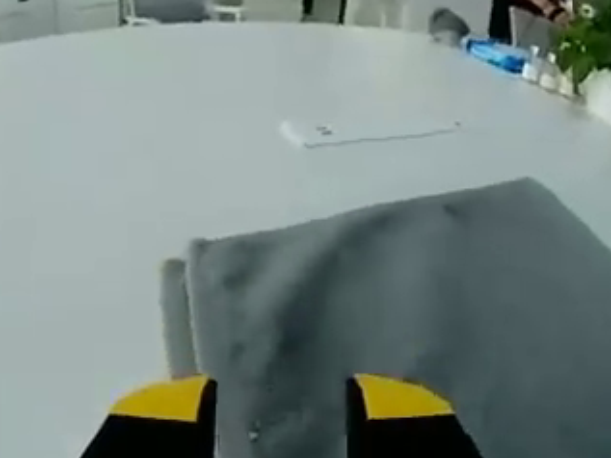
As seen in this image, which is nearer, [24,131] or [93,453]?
[93,453]

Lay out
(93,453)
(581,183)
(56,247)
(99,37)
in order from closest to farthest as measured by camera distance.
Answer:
(93,453), (56,247), (581,183), (99,37)

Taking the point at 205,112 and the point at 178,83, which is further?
the point at 178,83

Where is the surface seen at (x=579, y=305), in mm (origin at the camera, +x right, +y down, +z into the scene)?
(207, 62, 256)

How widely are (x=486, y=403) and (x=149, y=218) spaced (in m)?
0.251

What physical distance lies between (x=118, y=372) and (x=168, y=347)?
31 millimetres

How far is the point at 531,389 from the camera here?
19.9 cm

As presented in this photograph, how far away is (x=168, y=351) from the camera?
0.659 feet

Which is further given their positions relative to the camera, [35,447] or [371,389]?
[35,447]

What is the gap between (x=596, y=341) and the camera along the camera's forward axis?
0.227 m

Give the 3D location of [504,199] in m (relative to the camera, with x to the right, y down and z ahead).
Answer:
(0.190, -0.025, 0.358)

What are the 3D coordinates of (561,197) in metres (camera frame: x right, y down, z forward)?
(0.284, -0.029, 0.387)

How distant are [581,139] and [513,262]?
0.435 metres

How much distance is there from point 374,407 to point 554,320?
224 mm

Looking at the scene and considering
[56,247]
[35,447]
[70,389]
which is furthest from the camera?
[56,247]

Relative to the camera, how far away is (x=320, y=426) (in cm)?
17.8

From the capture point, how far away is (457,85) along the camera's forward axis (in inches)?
25.96

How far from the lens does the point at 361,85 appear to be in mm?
575

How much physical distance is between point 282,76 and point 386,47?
369mm

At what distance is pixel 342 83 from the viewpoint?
56.4 centimetres

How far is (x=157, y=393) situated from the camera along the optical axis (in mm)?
95

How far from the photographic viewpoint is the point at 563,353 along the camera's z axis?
0.720ft

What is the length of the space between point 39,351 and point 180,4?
92.35 inches
